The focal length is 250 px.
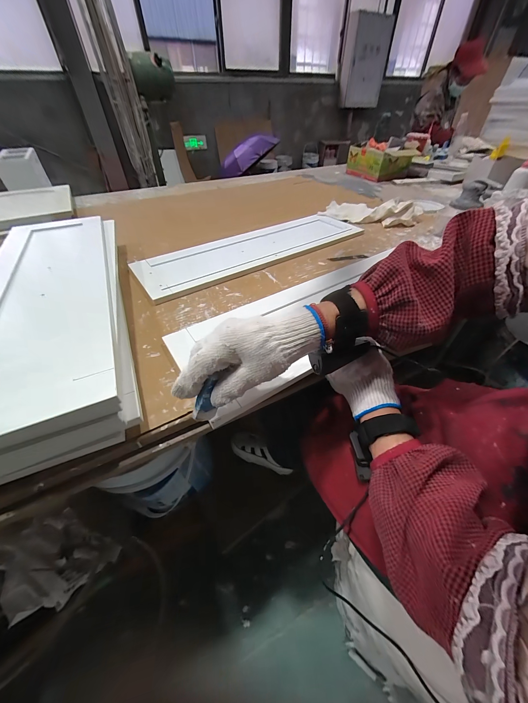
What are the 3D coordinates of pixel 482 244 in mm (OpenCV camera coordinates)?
(190, -93, 221)

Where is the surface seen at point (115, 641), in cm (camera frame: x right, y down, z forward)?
(-41.9, 81.7, 71.8)

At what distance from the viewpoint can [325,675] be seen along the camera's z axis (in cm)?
70.3

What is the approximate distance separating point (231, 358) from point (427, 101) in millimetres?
2769

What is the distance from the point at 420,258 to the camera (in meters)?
0.252

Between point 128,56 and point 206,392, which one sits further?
point 128,56

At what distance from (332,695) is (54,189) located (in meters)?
1.836

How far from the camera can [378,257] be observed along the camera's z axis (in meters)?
0.587

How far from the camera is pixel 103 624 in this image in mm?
729

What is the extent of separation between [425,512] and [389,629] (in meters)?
0.237

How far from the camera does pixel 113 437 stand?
28.3 centimetres

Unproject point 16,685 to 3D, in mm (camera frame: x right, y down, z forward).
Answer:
(-596, 804, 613)

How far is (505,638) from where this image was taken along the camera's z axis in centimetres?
13.9

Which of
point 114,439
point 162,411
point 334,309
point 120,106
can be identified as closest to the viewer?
point 334,309

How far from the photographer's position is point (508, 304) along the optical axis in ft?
0.755

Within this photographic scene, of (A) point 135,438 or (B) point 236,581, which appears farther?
(B) point 236,581

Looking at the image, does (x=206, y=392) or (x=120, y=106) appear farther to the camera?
(x=120, y=106)

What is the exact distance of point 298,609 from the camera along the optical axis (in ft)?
2.474

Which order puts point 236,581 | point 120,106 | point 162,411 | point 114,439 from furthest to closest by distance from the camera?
1. point 120,106
2. point 236,581
3. point 162,411
4. point 114,439

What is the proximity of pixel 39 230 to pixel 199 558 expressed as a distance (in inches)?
39.68

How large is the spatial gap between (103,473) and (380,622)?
0.394 meters

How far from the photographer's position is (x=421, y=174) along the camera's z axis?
46.76 inches

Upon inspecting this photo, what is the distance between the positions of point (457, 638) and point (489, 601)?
32 millimetres
